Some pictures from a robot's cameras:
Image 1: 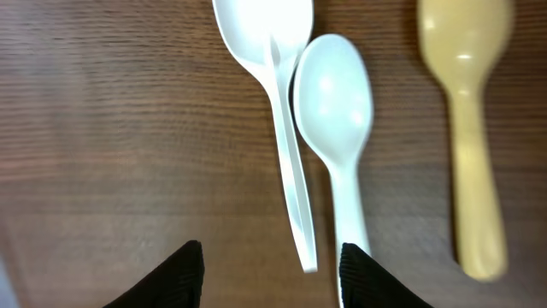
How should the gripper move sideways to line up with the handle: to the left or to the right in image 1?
right
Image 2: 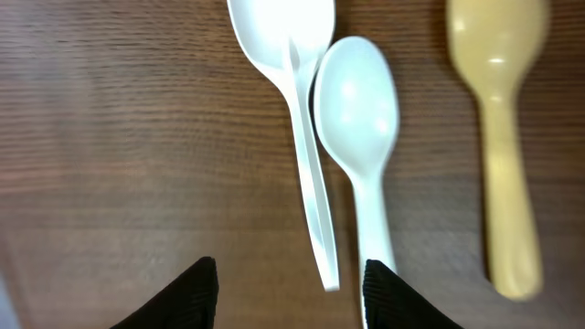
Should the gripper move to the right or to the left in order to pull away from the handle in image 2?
left
